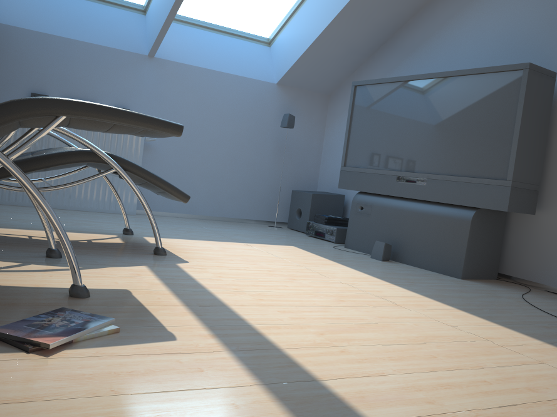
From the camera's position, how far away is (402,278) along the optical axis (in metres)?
3.48

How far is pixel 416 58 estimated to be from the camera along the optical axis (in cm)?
502

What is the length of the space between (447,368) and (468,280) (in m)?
2.16

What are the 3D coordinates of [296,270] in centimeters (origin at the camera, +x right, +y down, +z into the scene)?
(11, 36, 324)

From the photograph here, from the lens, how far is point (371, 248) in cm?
448

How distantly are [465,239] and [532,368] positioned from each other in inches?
77.1

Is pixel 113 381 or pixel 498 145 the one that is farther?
pixel 498 145

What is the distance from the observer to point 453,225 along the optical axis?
152 inches

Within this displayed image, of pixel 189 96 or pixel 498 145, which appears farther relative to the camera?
pixel 189 96

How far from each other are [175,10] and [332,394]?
4.04m

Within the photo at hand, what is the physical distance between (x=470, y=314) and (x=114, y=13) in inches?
168

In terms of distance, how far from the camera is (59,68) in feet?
15.9

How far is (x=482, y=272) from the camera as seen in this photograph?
3885 millimetres

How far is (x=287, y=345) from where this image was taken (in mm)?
1776

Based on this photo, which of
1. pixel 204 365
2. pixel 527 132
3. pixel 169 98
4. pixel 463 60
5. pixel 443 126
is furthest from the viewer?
pixel 169 98

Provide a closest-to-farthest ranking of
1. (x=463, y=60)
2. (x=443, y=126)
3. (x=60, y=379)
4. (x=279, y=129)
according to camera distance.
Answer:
(x=60, y=379) → (x=443, y=126) → (x=463, y=60) → (x=279, y=129)

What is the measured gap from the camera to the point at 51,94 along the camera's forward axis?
4.84 metres

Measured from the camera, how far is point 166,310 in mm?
1995

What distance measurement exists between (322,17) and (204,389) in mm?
4474

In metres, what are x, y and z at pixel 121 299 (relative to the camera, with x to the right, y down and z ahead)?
(-0.58, 0.34, 2.07)

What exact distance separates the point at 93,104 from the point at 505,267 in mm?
3154

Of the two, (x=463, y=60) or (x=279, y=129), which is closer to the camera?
(x=463, y=60)

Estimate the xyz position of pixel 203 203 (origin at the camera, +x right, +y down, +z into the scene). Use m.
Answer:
(-0.76, -0.05, 5.63)
